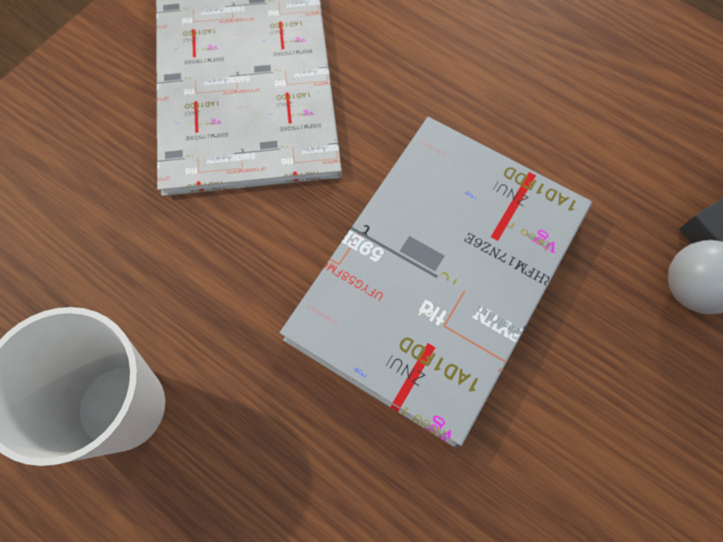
How far do you reckon the book at pixel <438, 279> is from the cup at pixel <73, 389>?
=> about 230 millimetres
Camera distance of the book at pixel <438, 279>?
=> about 377 millimetres
What's the z-distance of the point at <190, 133> from the camera?
=> about 424 millimetres
What is the true 3D distance from the point at <371, 291> to the point at <618, 221>?
=> about 184 millimetres
What is the depth value of the point at <478, 334>?
=> about 365 millimetres
The point at <618, 221> and the cup at pixel <73, 389>: which is further from the camera?
=> the point at <618, 221>
Measure how far the point at <668, 233> and the point at <478, 334> are from each other.
=> about 162 millimetres
